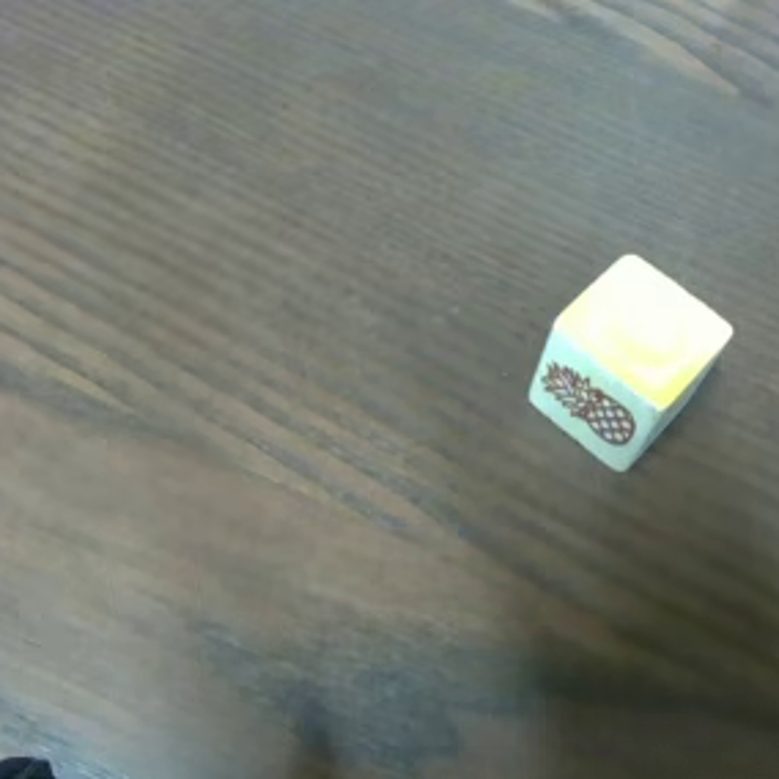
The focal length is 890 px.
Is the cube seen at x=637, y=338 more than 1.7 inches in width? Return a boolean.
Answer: false
